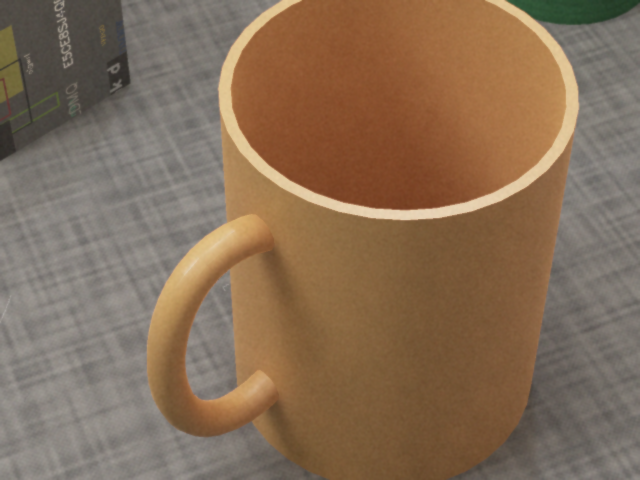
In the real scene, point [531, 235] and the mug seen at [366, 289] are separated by 1.7 inches, point to point.
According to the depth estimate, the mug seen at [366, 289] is 15.1 inches from the camera.
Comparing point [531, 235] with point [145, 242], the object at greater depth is point [145, 242].
